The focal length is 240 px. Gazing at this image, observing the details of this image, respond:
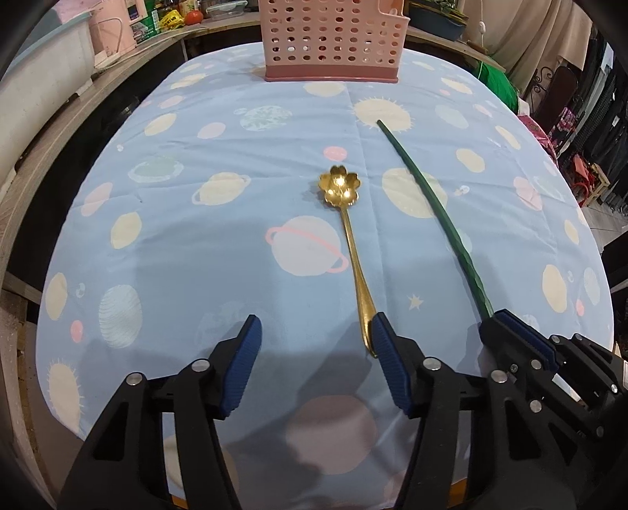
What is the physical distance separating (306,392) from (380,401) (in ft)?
0.130

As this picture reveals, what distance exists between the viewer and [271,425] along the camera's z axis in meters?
0.101

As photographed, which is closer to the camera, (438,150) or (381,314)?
(381,314)

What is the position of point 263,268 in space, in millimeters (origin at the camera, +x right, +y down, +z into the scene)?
(-30, 9, 141)

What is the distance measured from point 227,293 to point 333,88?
0.852 ft

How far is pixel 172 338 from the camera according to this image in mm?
119

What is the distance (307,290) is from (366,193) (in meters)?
0.082

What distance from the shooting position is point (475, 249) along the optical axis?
149 millimetres

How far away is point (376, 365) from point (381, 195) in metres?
0.114

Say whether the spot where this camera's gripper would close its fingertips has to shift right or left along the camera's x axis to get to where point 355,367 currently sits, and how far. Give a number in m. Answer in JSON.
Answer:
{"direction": "right", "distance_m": 0.021}

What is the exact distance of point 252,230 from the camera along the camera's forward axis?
5.99 inches

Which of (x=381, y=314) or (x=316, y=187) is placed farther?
(x=316, y=187)

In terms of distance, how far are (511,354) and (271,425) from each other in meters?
0.136

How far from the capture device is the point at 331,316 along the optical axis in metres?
0.129

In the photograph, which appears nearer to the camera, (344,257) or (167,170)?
(344,257)

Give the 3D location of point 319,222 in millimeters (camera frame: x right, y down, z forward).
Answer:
(3, -21, 156)

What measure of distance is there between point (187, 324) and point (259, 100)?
240mm

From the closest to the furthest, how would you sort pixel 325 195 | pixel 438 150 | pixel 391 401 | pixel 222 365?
pixel 222 365 → pixel 391 401 → pixel 325 195 → pixel 438 150

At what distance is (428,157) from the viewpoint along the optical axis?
189 millimetres

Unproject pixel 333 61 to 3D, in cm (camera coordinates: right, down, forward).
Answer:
(2.3, -24.5, 23.3)

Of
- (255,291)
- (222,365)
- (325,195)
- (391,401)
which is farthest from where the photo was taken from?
(325,195)

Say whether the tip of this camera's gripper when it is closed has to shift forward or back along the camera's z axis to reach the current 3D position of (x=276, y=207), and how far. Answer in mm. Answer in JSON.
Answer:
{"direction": "forward", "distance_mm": 30}

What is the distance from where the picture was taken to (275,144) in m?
0.190

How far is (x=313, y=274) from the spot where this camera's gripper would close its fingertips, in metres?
0.025

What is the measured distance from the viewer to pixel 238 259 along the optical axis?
14.3 centimetres

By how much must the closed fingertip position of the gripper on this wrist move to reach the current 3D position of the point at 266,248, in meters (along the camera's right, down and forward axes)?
(-0.029, -0.038, 0.016)

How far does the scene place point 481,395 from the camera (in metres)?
0.058
